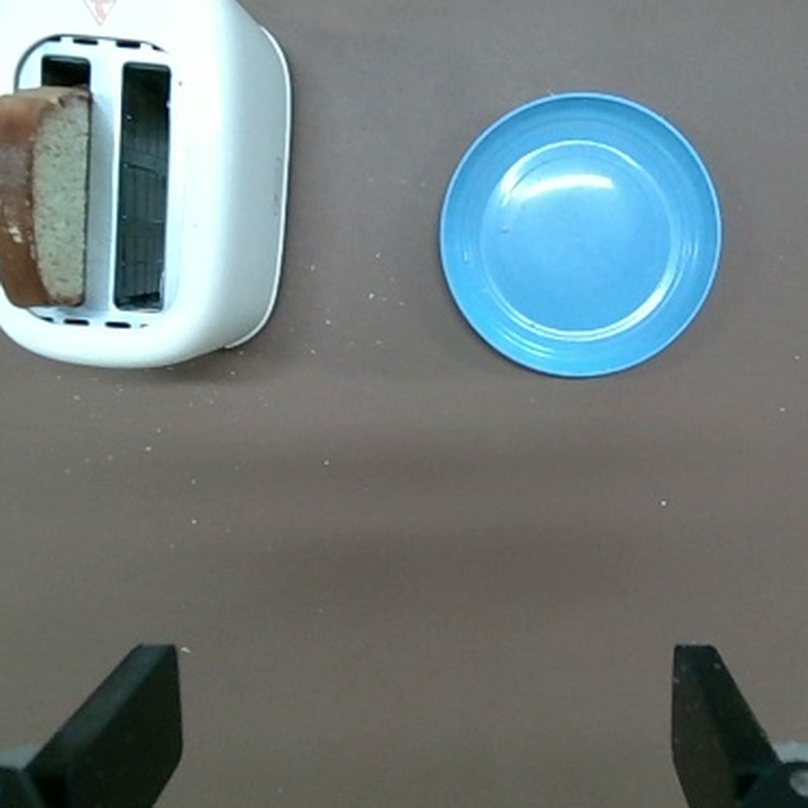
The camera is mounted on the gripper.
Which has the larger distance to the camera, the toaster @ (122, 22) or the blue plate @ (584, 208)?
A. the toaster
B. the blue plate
B
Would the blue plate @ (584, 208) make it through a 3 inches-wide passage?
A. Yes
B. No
B
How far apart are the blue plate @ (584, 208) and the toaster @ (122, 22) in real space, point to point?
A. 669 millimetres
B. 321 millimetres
B
